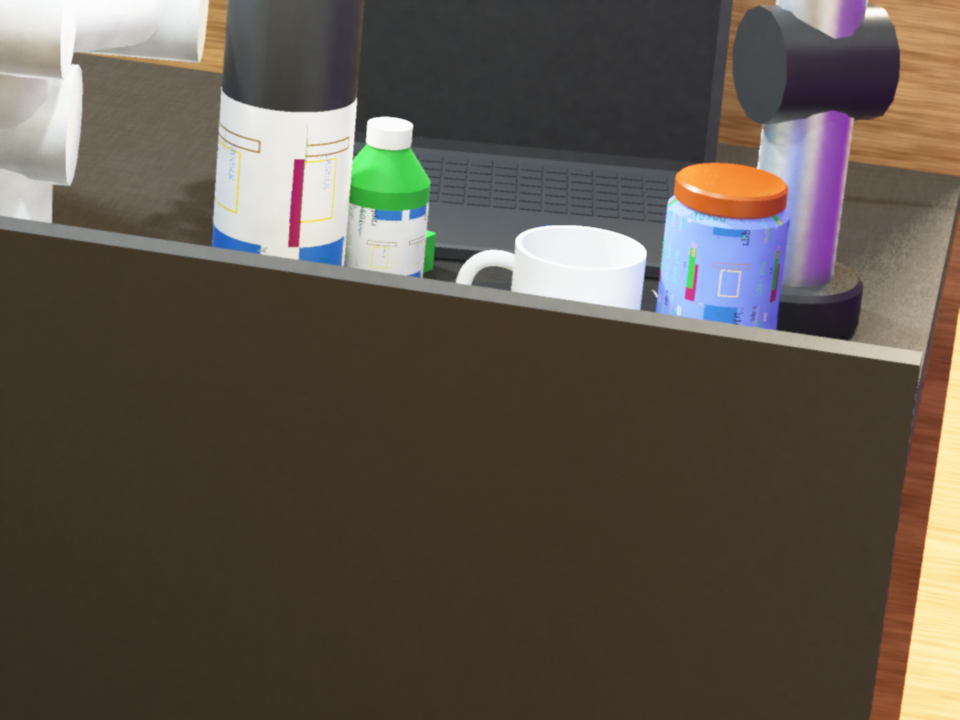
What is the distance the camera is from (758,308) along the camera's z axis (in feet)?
7.126

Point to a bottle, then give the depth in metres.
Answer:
(387,203), 2.262 metres

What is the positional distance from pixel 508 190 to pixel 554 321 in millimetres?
816

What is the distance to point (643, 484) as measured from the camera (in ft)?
5.704

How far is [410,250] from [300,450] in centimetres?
52.8

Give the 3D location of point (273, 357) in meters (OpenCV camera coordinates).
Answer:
(-0.106, -0.001, 1.755)

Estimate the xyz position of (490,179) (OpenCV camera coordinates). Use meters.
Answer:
(0.008, -0.135, 2.549)

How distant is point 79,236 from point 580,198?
2.686 feet

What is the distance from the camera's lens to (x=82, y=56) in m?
2.805

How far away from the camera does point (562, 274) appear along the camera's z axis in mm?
2162

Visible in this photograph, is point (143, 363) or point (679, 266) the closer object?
point (143, 363)

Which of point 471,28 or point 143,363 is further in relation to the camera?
point 471,28

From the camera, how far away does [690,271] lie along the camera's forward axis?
2.163 metres

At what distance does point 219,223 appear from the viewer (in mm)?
2229

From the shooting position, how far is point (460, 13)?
8.478 feet

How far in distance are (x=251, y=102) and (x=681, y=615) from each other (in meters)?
0.574

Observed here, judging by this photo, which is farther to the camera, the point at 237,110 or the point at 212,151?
the point at 212,151

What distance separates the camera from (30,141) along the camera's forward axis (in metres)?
2.074
